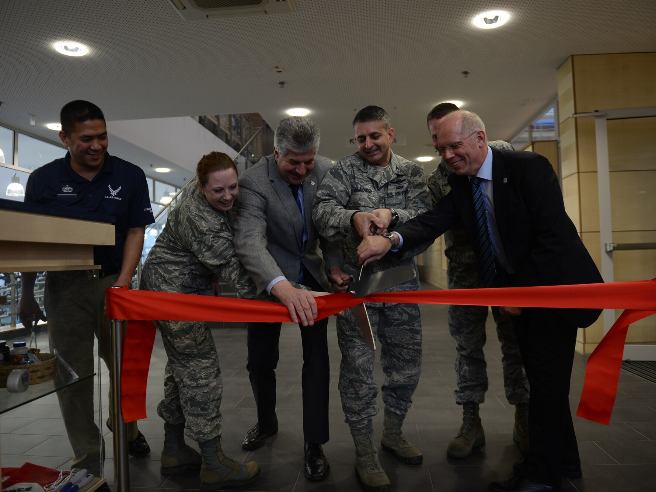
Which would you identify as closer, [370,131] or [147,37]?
[370,131]

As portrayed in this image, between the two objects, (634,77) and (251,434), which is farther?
(634,77)

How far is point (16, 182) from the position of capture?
25.1 feet

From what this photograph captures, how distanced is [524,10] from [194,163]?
31.3ft

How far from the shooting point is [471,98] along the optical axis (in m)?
6.59

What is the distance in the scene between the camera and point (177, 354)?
6.98 ft

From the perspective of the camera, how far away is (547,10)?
4.09 meters

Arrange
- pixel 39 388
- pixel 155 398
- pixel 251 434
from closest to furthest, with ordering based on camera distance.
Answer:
pixel 39 388 → pixel 251 434 → pixel 155 398

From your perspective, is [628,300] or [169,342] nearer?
[628,300]

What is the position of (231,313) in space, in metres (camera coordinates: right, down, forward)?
(-0.38, 0.26, 1.82)

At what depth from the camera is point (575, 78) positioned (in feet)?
16.3

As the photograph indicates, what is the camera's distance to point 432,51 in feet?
16.3

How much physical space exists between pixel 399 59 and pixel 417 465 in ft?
13.9

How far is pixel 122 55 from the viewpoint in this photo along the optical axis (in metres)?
4.93

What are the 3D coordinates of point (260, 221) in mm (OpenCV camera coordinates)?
(-321, -115, 2215)

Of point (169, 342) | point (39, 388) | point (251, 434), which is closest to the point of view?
point (39, 388)

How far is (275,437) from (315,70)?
419 cm

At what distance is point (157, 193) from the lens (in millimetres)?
13874

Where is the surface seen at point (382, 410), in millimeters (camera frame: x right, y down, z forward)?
(378, 1138, 3254)

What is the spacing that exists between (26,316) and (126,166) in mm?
1180

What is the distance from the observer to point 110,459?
2.48m

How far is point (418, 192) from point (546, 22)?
9.78 feet

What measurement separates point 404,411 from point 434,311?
6.15 metres
